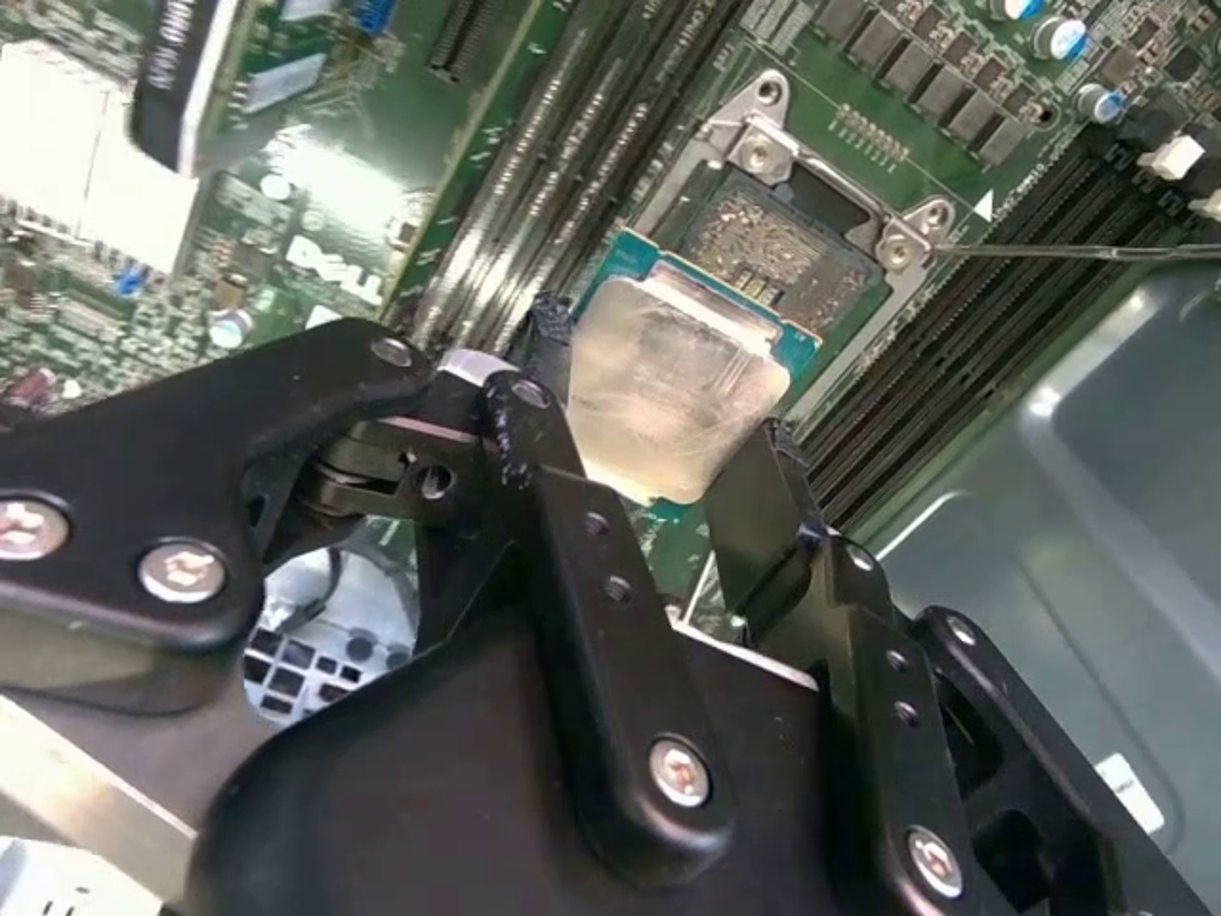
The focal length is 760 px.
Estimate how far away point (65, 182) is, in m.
0.182
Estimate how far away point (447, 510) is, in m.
0.108
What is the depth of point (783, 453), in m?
0.144
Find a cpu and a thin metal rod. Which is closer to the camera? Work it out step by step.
Cpu: at (672, 373), depth ~ 14.3 cm
Thin metal rod: at (1069, 250), depth ~ 19.9 cm
Compare the depths: 14.3 < 19.9
Answer: cpu
